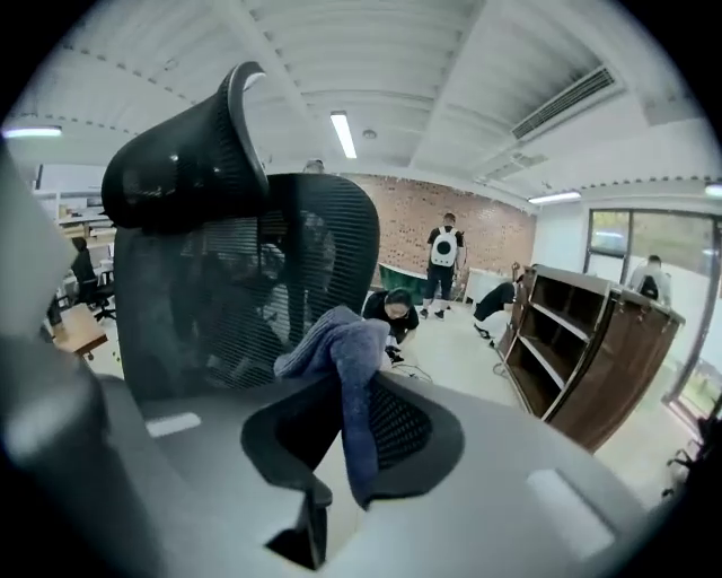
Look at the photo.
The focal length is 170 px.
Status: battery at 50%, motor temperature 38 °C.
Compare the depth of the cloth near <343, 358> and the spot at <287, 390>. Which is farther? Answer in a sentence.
Between the cloth near <343, 358> and the spot at <287, 390>, the more distant from the lens is the cloth near <343, 358>.

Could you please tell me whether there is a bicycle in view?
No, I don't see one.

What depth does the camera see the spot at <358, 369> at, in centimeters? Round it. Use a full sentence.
The distance between the camera and the spot at <358, 369> comes out to 9 centimeters.

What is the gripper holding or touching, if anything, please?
A blue-grey cloth.

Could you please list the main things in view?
I can see a black mesh office chair, a blue-grey cloth, a brown shelving unit, several people, a brick wall, ceiling lights and large windows.

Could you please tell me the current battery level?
The battery is at 50%.

